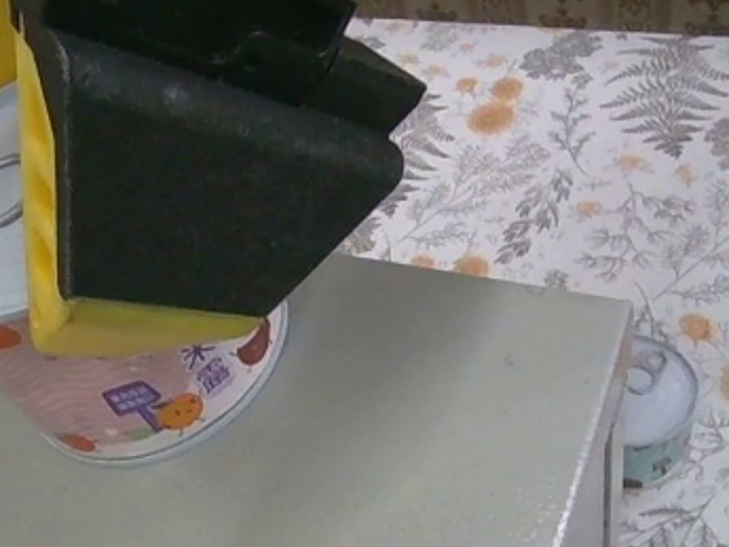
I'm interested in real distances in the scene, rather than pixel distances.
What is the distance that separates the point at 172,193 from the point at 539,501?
0.316 ft

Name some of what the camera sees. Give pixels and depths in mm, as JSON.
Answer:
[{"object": "can", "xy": [136, 408], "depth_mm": 175}]

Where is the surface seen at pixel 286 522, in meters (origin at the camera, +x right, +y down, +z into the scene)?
(-0.017, 0.053, 0.172)

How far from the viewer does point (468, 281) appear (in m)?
0.203

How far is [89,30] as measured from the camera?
10.0cm

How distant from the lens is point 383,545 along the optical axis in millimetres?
164

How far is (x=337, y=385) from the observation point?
0.629 ft

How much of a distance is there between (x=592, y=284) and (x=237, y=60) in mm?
544

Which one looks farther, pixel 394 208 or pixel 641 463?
pixel 394 208

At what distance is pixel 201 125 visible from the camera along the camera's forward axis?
0.110m

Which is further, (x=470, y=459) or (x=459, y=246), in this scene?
(x=459, y=246)

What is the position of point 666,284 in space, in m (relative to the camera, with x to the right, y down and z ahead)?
(0.213, 0.008, 0.613)

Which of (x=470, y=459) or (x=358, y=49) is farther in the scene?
(x=470, y=459)

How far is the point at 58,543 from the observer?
0.181 meters

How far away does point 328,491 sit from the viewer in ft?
0.574

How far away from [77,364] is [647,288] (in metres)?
0.522

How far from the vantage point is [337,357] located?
0.645ft

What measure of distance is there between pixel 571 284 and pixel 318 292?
44.9cm
